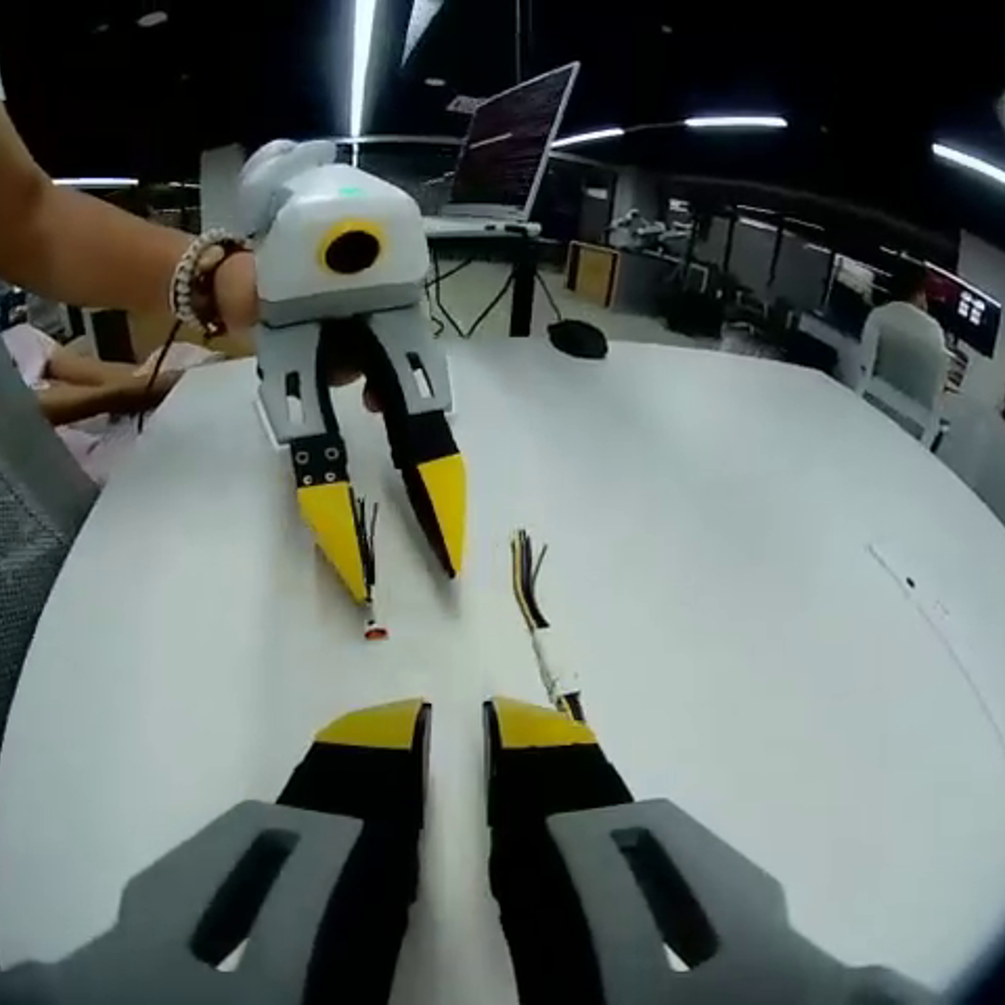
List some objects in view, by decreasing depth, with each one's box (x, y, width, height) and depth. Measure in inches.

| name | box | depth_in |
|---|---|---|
| black computer mouse | [549, 318, 58, 42] | 19.9 |
| laptop | [425, 63, 155, 174] | 18.8 |
| beaded bracelet | [170, 228, 77, 105] | 7.7 |
| white cable connector | [530, 628, 50, 78] | 6.5 |
| small wire bundle | [511, 530, 73, 192] | 6.3 |

